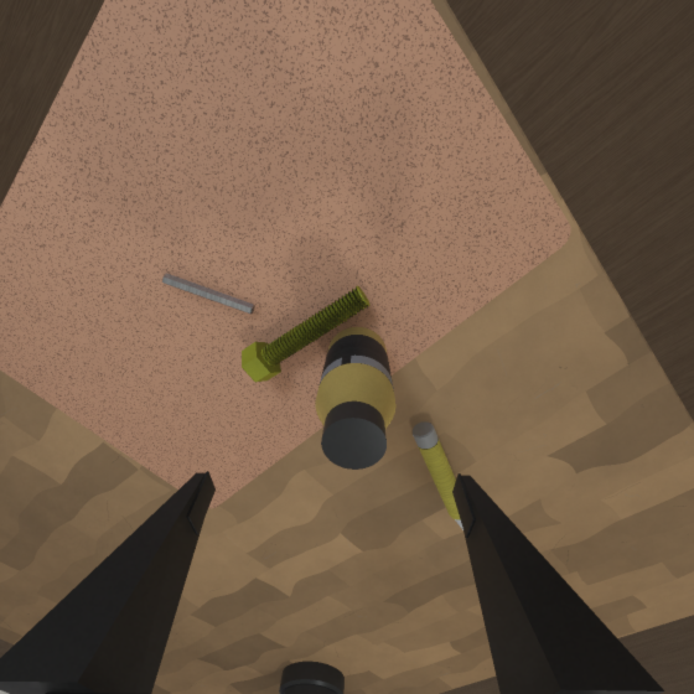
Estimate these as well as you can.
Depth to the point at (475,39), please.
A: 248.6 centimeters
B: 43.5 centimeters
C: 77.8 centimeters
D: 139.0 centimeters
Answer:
C: 77.8 centimeters
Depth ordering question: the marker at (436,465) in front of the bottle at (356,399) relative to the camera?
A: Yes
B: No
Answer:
B: No
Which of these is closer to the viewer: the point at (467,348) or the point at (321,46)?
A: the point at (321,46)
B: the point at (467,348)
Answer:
A: the point at (321,46)
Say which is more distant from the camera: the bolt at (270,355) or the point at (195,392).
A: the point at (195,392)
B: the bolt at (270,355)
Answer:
A: the point at (195,392)
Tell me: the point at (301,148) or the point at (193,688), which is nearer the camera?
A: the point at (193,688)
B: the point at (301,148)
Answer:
B: the point at (301,148)
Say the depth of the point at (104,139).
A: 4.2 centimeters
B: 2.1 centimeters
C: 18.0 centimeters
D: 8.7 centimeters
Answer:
C: 18.0 centimeters
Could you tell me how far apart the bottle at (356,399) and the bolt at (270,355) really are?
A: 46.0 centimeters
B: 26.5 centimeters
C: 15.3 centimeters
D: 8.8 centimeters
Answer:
D: 8.8 centimeters
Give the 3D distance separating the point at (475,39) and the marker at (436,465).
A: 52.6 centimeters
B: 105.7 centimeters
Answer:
B: 105.7 centimeters
